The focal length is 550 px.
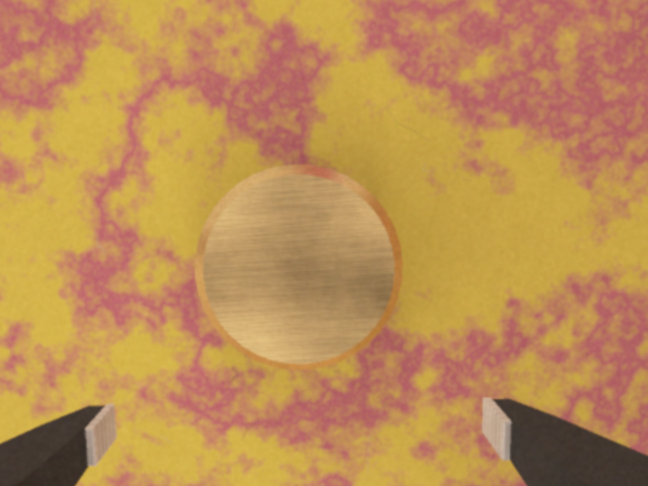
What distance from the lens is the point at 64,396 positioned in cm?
25.9

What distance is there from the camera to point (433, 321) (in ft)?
0.860

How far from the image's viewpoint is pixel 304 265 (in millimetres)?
221

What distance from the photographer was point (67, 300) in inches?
9.99

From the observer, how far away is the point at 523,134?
255 millimetres

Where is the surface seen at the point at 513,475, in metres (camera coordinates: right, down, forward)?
(0.093, 0.114, 0.272)

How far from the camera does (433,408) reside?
267 mm

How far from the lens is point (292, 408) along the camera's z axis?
264mm

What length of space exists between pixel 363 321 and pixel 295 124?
0.305 feet

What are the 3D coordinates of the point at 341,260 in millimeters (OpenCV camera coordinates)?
(7, 7, 222)

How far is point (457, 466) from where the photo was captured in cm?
27.0
